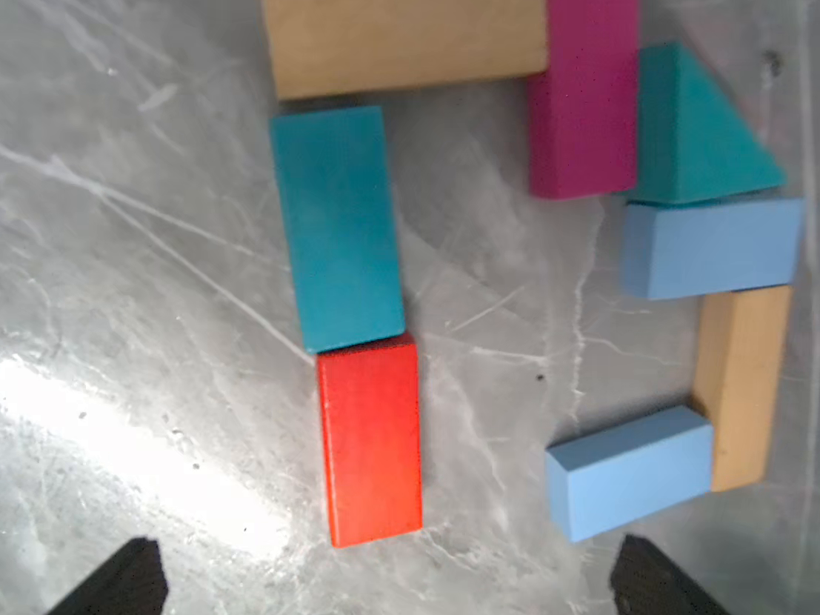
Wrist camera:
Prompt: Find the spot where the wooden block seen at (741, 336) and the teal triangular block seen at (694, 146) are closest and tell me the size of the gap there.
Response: ~1.6 inches

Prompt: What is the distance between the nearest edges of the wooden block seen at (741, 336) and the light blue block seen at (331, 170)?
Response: ~4.6 inches

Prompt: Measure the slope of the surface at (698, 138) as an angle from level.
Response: ~1 deg

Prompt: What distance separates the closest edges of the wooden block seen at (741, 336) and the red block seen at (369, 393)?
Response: ~4.4 inches

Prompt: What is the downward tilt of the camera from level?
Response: ~68 deg

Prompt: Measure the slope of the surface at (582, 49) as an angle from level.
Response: ~1 deg

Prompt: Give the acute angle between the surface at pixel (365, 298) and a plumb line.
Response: ~89 deg

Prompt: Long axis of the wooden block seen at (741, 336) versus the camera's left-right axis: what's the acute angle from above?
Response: ~89 deg

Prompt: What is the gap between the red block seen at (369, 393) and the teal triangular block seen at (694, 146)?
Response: ~3.1 inches

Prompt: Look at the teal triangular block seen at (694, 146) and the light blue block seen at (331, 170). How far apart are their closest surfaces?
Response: ~2.9 inches

